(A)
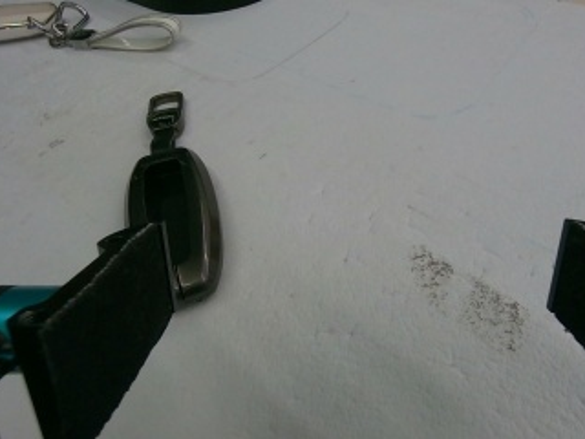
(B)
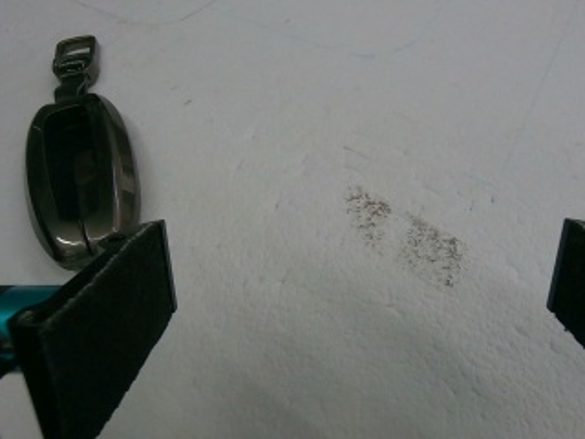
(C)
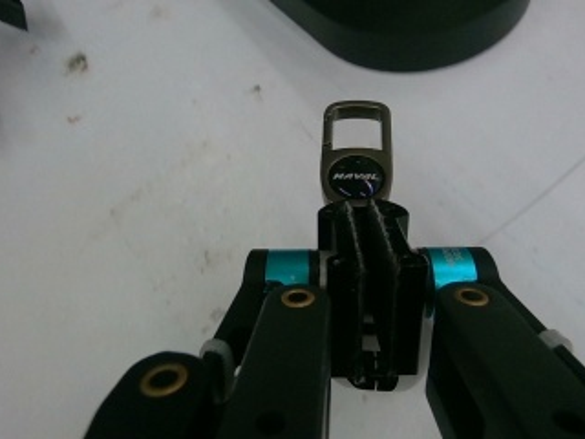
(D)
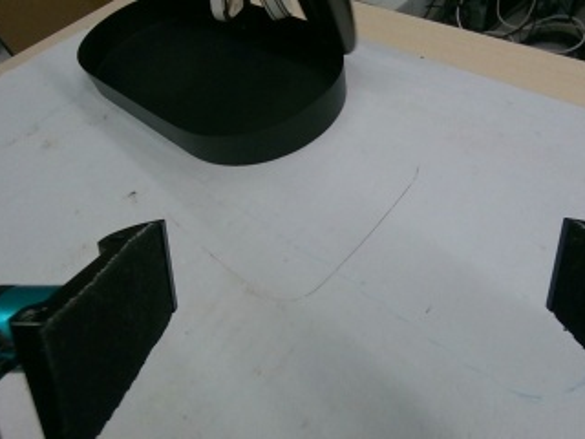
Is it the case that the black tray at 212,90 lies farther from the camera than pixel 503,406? yes
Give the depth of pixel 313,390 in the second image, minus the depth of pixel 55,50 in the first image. -20.2 cm
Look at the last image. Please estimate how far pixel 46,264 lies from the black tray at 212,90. 19.3 cm
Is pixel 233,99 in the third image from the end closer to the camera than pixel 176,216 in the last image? yes
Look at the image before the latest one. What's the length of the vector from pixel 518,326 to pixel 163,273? 19.7 cm
